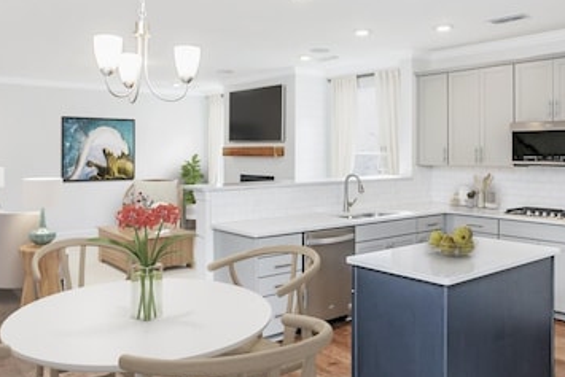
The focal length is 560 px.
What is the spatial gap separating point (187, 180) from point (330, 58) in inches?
166

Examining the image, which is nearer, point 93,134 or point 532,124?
point 532,124

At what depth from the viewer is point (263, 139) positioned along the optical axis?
7.69 m

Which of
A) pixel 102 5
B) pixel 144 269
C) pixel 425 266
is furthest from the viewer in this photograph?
pixel 102 5

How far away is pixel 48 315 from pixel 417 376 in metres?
1.69

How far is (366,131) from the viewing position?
22.7ft

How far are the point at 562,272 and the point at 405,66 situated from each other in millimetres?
2563

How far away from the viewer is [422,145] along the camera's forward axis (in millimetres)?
5934

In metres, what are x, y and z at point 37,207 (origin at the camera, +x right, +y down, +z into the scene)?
(-2.27, 0.17, 5.13)

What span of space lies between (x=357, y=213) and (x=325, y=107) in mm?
2586

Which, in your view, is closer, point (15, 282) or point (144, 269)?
point (144, 269)

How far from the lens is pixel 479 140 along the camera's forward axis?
5.43m

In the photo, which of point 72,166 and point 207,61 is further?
point 72,166

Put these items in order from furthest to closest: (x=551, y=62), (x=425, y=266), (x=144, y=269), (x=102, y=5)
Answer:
(x=551, y=62) → (x=102, y=5) → (x=425, y=266) → (x=144, y=269)

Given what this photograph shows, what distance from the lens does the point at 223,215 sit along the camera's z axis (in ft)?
14.1

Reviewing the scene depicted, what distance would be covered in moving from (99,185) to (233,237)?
18.4ft

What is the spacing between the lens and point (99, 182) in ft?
29.7

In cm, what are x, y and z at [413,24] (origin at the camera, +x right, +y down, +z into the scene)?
(109, -137, 463)

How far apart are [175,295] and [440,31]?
3598mm

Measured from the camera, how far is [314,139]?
7321 mm

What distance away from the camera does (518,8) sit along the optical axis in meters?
4.11

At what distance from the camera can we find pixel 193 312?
82.9 inches

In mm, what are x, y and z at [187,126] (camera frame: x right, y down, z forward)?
(-1710, -1116, 9884)
